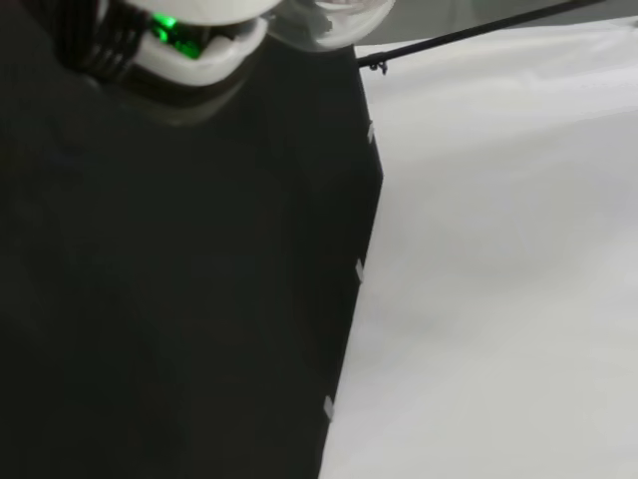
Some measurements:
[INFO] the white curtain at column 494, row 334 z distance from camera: 35.6 in
